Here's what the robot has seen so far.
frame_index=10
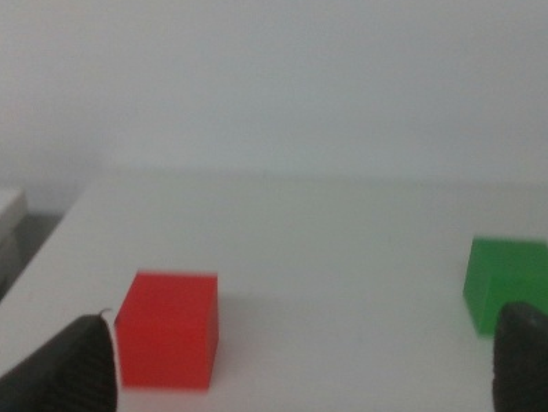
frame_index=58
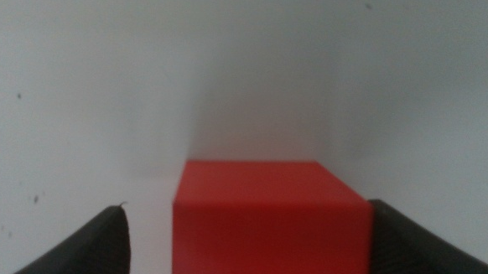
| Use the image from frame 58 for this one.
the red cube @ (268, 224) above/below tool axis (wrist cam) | up: 1.0 centimetres |
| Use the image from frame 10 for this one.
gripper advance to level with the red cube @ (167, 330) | 19.0 centimetres |
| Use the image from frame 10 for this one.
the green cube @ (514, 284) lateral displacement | right: 14.4 centimetres |
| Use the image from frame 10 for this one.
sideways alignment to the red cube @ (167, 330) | left: 6.8 centimetres |
